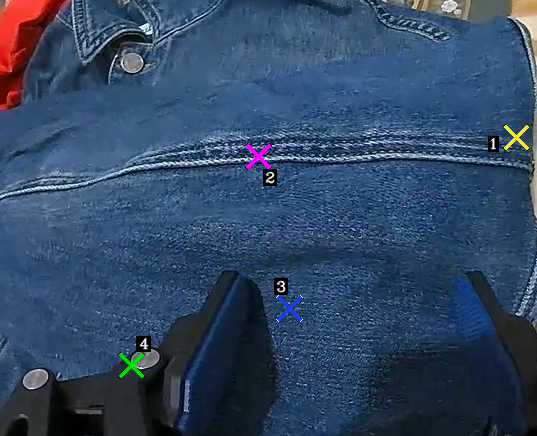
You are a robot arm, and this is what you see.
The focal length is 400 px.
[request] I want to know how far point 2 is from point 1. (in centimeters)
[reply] They're about 9.9 centimeters apart.
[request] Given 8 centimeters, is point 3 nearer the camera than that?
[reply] No.
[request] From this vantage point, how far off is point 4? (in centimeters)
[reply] Approximately 8.0 centimeters.
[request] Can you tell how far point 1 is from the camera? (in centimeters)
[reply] 12.7 centimeters or so.
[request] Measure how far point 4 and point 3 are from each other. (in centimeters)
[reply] ~5.7 centimeters
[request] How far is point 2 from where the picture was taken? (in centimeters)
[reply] Looks like 14.7 centimeters.
